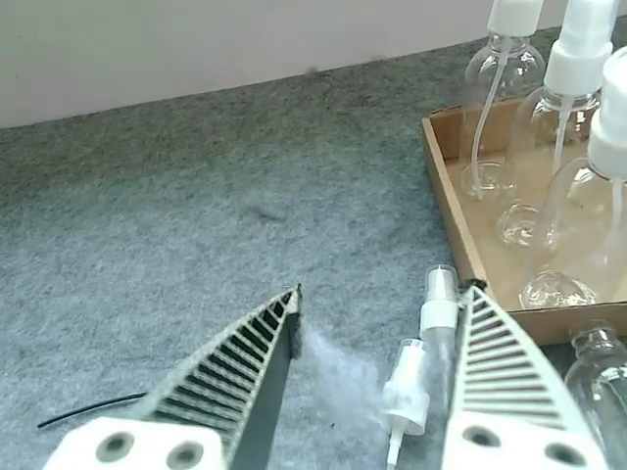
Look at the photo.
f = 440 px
Which has more distance from the camera: point (52, 172) or point (459, 125)? Answer: point (52, 172)
Depth reading at point (131, 302), in cm? A rough figure will do. Write numbers in words. Answer: thirty centimetres
Point (70, 370) — depth, in cm? A rough figure will do. Write numbers in words. Answer: twenty-seven centimetres
Can you tell how far point (262, 344) is from the camera, in cm? A rough figure will do. Write numbers in words. Answer: eleven centimetres
How much distance separates the camera from point (442, 135), in cm? A rough figure will do. Write numbers in words. Answer: thirty-one centimetres
Tell me how far into the scene point (223, 318) sits, measured from the camera. Measure in cm. A rough figure will do. Write numbers in words. Answer: twenty-seven centimetres
For the log: distance between point (52, 172) and point (459, 125), in cm? A rough figure will do. Write numbers in words. Answer: thirty-six centimetres
